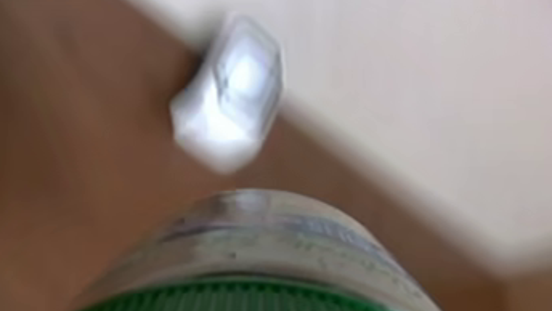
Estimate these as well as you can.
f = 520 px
nearer to lens (pixel <522, 125> / pixel <485, 16>): pixel <485, 16>
pixel <485, 16> ↔ pixel <212, 127> distance: 31 cm
viewer distance to pixel <137, 20>: 62 cm
further back: pixel <238, 260> or pixel <212, 127>: pixel <212, 127>
lens-to-pixel <265, 52> distance: 62 cm
pixel <137, 20> → pixel <238, 260> length: 59 cm
pixel <530, 257> distance from lens: 102 cm
